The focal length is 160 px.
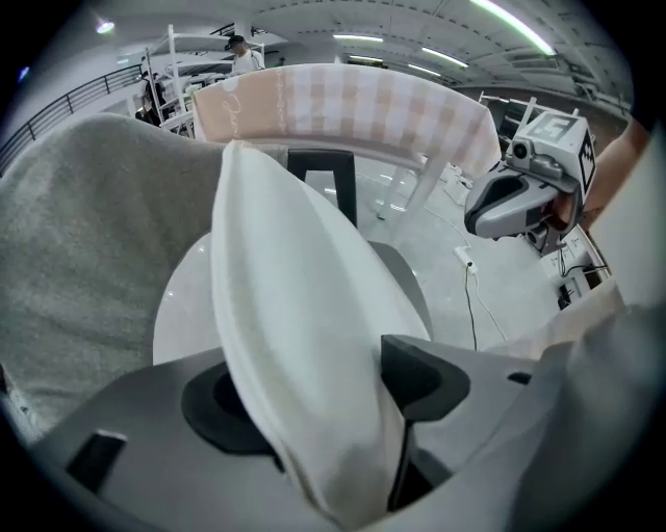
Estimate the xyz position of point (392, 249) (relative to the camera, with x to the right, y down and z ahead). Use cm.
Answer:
(14.6, -3.3, 35.9)

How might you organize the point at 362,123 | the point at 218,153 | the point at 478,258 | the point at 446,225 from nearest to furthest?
the point at 218,153
the point at 362,123
the point at 478,258
the point at 446,225

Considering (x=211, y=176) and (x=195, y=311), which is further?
(x=195, y=311)

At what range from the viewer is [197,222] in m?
0.206

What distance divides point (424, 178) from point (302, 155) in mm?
350

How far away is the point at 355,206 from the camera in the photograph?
308 millimetres

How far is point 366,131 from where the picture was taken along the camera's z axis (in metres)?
0.295

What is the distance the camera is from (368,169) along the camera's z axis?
62.14 inches

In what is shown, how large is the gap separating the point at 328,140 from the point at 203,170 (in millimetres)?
318

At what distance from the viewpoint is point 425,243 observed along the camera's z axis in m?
1.039

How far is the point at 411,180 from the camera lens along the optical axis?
1603 mm

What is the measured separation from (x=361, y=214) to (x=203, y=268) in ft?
3.741

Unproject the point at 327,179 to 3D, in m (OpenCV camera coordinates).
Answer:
(-0.041, -0.843, 1.458)

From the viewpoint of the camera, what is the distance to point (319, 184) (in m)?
1.393

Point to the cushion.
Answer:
[303, 311]

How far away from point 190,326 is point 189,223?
0.755m

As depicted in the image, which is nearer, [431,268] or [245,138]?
[245,138]

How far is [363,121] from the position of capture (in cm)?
27.7
